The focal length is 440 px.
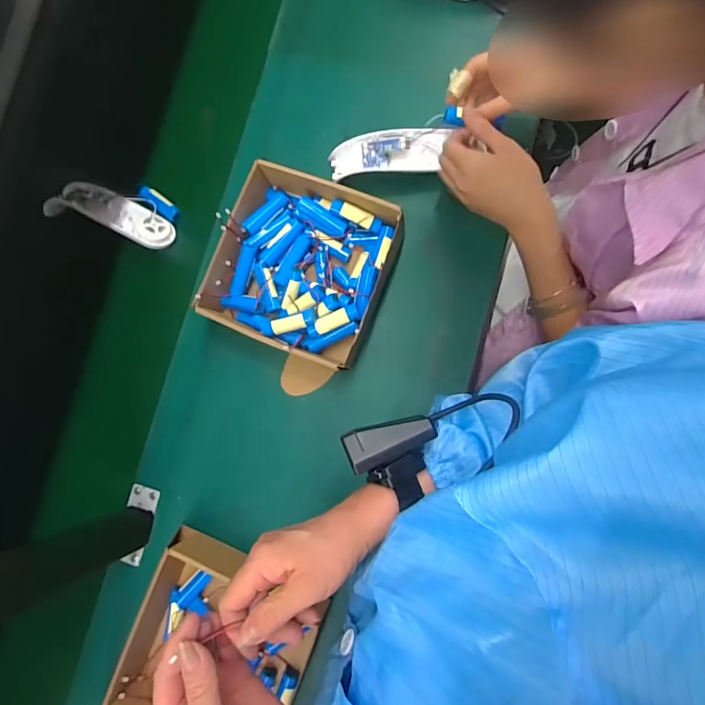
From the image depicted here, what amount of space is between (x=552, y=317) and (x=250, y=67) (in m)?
0.542

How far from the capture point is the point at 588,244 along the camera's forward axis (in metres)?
0.395

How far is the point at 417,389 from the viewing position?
53.8 centimetres

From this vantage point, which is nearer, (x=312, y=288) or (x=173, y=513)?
(x=312, y=288)

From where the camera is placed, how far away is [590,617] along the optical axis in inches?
6.54

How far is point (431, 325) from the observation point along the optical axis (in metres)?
0.541

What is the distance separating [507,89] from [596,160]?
13.6 cm

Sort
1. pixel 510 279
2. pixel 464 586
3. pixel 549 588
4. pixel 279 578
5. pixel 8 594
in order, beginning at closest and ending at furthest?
pixel 549 588 < pixel 464 586 < pixel 279 578 < pixel 8 594 < pixel 510 279

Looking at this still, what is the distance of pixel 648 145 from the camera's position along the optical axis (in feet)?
1.303

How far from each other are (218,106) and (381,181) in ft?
0.912

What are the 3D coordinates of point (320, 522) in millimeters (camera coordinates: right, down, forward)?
(-23, 124, 323)

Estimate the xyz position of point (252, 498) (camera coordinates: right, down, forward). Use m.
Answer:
(-0.127, 0.186, 0.565)

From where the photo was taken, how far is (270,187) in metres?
0.557

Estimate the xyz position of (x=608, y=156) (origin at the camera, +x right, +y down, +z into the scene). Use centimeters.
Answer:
(27.2, -20.8, 47.0)

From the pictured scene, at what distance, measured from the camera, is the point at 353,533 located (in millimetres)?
318

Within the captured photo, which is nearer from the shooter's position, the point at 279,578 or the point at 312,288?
the point at 279,578

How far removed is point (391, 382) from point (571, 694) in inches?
15.64

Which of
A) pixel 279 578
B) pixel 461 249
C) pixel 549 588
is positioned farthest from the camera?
pixel 461 249

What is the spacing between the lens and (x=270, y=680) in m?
0.531

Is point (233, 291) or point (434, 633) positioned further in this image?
point (233, 291)

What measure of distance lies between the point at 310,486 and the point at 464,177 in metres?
0.397

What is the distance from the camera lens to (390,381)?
0.546 m

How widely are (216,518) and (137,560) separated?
4.78 inches
